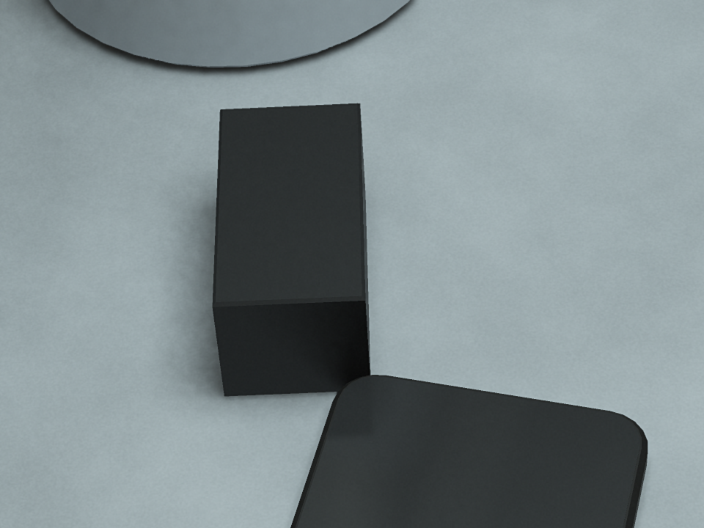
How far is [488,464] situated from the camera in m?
0.526

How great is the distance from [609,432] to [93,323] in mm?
137

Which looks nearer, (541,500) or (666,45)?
(541,500)

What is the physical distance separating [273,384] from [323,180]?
53mm

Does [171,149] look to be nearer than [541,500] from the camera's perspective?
No

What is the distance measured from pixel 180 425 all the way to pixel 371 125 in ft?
0.384

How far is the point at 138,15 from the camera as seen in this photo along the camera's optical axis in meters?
0.630

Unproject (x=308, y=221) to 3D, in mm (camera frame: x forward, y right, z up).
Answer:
(548, -11, 11)

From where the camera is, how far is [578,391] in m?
0.551

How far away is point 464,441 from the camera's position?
1.743 feet

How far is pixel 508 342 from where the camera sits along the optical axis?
564mm

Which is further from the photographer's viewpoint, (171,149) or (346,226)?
(171,149)

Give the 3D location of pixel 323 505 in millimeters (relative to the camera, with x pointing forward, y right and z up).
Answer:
(520, -7, -56)

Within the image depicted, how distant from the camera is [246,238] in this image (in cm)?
54.5

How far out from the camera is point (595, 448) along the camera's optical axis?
52.8cm

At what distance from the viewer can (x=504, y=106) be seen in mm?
625

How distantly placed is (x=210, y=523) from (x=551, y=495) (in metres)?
0.081
